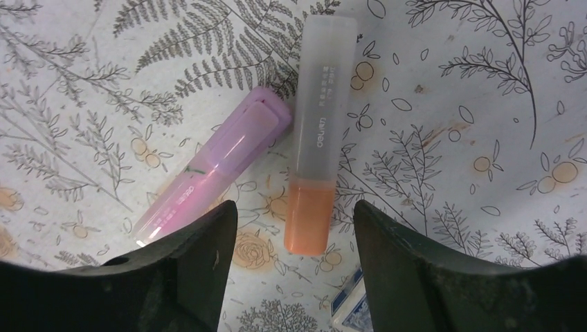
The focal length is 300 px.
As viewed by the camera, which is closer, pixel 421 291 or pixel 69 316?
pixel 69 316

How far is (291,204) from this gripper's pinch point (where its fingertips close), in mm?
4

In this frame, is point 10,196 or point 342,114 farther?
point 10,196

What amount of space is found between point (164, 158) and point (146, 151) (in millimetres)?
10

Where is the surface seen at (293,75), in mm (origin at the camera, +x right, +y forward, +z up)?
(-2, 144, 45)

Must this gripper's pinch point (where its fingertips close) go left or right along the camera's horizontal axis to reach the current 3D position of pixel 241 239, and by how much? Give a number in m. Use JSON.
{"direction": "left", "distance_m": 0.033}

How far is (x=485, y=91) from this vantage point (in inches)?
5.54

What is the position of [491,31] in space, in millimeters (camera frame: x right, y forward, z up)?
(87, 131, 61)

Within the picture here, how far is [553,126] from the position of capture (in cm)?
14.5

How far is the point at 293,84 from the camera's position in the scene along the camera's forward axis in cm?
14.5

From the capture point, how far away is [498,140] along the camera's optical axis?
5.86 inches

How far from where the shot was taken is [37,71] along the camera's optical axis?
0.152 metres

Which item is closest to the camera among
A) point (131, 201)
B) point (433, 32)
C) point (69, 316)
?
point (69, 316)

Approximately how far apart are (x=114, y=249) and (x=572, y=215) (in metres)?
0.271

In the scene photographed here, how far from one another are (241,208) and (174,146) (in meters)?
0.050

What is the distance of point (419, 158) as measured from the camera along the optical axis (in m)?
0.155

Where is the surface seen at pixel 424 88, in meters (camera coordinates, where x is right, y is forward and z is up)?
(0.061, 0.142, 0.039)

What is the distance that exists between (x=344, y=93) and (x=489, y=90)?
0.071 metres

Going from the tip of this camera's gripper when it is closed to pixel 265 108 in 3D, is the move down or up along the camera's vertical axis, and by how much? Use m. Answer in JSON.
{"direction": "up", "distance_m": 0.046}

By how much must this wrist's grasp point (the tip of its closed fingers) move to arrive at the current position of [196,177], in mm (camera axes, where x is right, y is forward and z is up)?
(-50, 2, 14)

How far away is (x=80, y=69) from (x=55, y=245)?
121 millimetres

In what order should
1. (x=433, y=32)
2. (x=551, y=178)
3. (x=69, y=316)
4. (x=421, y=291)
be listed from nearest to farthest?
(x=69, y=316) < (x=421, y=291) < (x=433, y=32) < (x=551, y=178)

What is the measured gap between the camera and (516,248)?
172 millimetres

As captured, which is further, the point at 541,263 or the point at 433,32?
the point at 541,263

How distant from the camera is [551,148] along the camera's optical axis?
14.8 centimetres

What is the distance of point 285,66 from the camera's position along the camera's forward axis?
0.468ft

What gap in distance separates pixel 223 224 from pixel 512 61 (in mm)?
148
